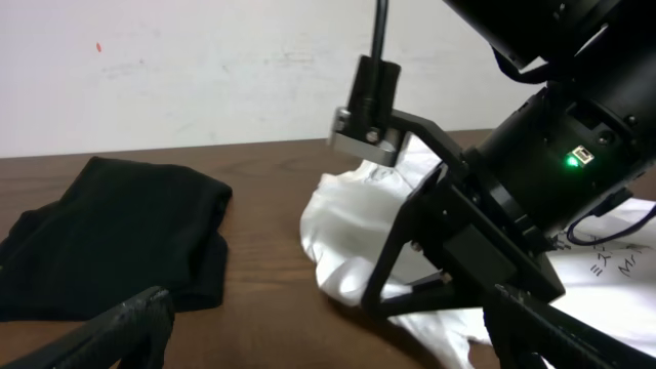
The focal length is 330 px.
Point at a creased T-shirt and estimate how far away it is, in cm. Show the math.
Location: (124, 239)
Edges: (7, 238), (221, 238)
Size in the image = 221 - 7 = 214 px
Real size ≈ 21.6 cm
Depth = focal length · real size / size in the image = 330 · 21.6 / 214 = 33.3 cm
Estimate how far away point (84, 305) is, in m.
0.276
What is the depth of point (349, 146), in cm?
17.5
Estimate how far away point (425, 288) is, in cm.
18.0
